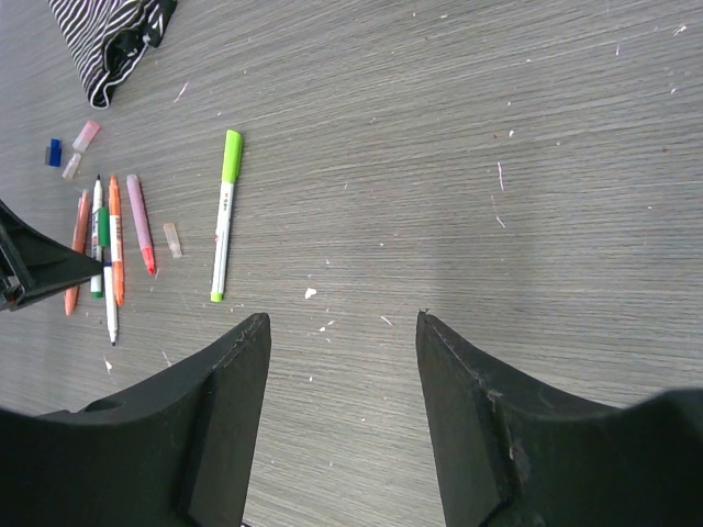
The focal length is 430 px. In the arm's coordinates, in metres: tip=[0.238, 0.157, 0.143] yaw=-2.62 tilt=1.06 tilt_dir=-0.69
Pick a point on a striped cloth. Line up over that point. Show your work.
Striped cloth: pixel (108, 33)
Going straight down, the gripper lands at: (457, 313)
Gap right in the image: about -0.334 m
Gap up in the image: about 0.274 m
Image right, in the arm's axes = (cos(yaw), sin(yaw)) = (cos(-2.62), sin(-2.62)) = (-0.867, -0.498)
Image up, in the arm's axes = (-sin(yaw), cos(yaw)) = (0.498, -0.867)
Move = gap right * image right + gap up * image up = -0.334 * (-0.867, -0.498) + 0.274 * (0.498, -0.867) = (0.426, -0.071) m
New position = tip + move = (0.238, 0.157) + (0.426, -0.071) = (0.664, 0.086) m
Length of the move = sqrt(0.426^2 + (-0.071)^2) = 0.432 m
Lined up before moving (within 0.02 m)? 0.432 >= 0.02, so no
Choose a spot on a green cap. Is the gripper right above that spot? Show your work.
Green cap: pixel (233, 139)
Going straight down, the gripper lands at: (457, 313)
Gap right in the image: about -0.176 m
Gap up in the image: about 0.138 m
Image right, in the arm's axes = (cos(yaw), sin(yaw)) = (cos(-2.62), sin(-2.62)) = (-0.867, -0.498)
Image up, in the arm's axes = (-sin(yaw), cos(yaw)) = (0.498, -0.867)
Move = gap right * image right + gap up * image up = -0.176 * (-0.867, -0.498) + 0.138 * (0.498, -0.867) = (0.221, -0.032) m
New position = tip + move = (0.238, 0.157) + (0.221, -0.032) = (0.459, 0.125) m
Length of the move = sqrt(0.221^2 + (-0.032)^2) = 0.223 m
Lined up (within 0.02 m)? 0.223 >= 0.02, so no
